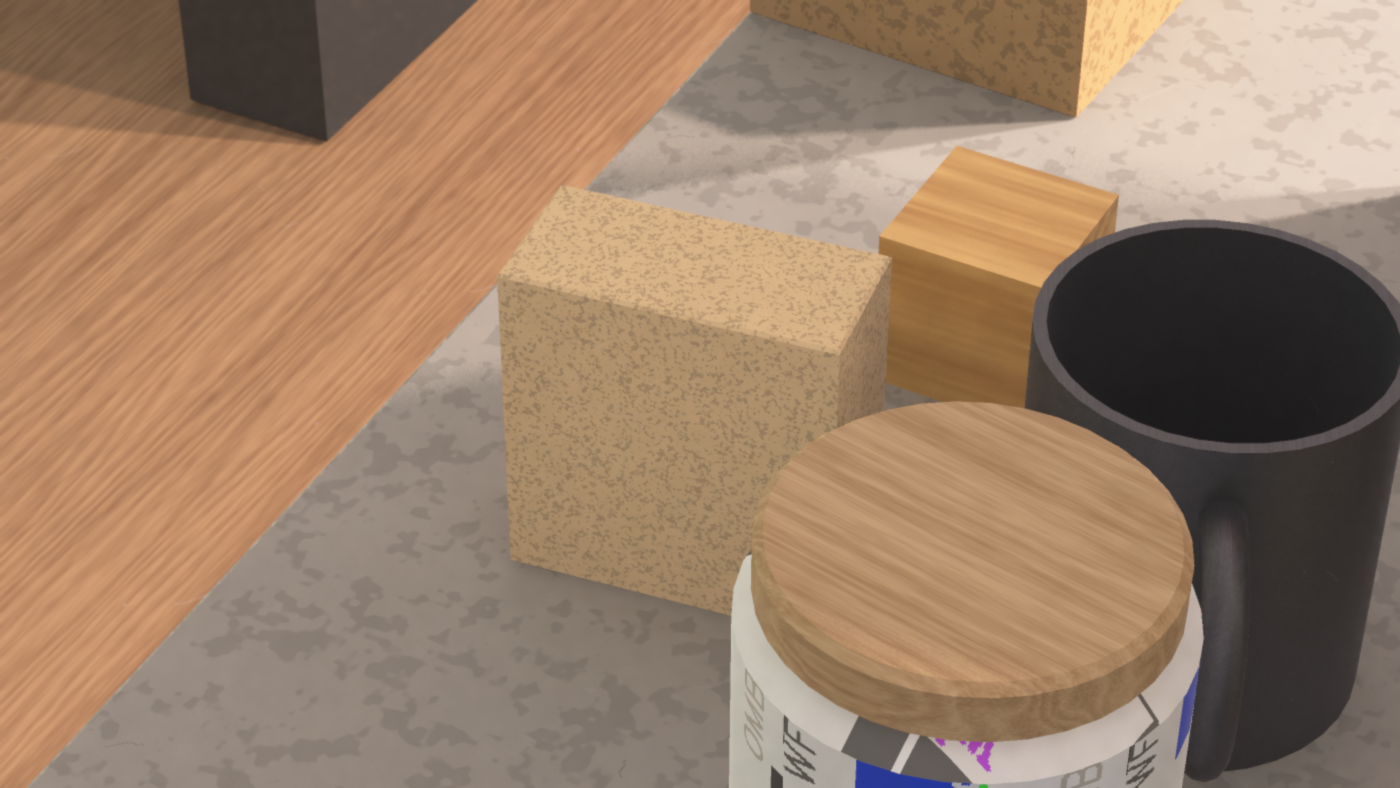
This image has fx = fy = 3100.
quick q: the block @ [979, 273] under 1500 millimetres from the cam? Yes.
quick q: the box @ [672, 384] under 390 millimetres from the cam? No.
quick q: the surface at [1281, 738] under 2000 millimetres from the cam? Yes.
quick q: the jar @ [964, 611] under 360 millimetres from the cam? No.
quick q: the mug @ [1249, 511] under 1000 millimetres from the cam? Yes.
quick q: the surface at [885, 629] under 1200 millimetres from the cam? Yes.
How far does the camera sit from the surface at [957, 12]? About 890 millimetres.
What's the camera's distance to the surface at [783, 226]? About 848 millimetres.
